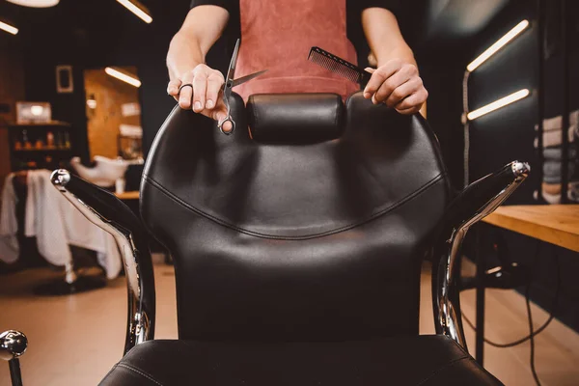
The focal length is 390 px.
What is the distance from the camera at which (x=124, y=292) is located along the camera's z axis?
142 inches

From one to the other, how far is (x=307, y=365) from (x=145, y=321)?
337 mm

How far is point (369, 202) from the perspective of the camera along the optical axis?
87cm

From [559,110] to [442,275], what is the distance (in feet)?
7.66

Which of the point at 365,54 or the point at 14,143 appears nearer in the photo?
the point at 365,54

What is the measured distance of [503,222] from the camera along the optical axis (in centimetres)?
124

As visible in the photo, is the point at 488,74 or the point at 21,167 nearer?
the point at 488,74

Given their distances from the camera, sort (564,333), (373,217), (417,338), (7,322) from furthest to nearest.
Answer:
(7,322)
(564,333)
(373,217)
(417,338)

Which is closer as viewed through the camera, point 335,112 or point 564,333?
point 335,112

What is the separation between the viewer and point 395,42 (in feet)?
3.72

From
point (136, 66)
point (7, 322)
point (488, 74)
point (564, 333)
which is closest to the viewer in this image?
point (564, 333)

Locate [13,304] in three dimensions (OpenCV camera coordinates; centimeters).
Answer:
(-231, 94, 331)

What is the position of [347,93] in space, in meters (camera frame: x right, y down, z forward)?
(0.18, -0.30, 1.19)

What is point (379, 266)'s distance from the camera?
0.83 meters

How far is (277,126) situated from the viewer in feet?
2.99

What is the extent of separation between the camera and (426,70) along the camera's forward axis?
16.7ft

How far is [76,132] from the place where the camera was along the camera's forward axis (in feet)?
19.8

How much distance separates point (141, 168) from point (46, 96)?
6.88ft

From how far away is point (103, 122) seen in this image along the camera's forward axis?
27.7ft

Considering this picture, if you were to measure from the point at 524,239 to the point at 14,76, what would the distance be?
284 inches

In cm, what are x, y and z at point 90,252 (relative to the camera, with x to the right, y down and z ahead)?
(-220, 65, 434)

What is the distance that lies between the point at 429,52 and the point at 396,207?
4.65 metres

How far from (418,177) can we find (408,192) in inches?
1.5
